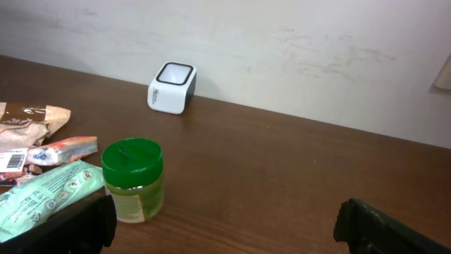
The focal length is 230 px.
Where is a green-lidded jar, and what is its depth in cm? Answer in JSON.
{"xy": [132, 157], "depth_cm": 25.5}
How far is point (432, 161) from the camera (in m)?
0.501
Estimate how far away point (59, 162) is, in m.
0.308
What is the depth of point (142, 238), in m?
0.264
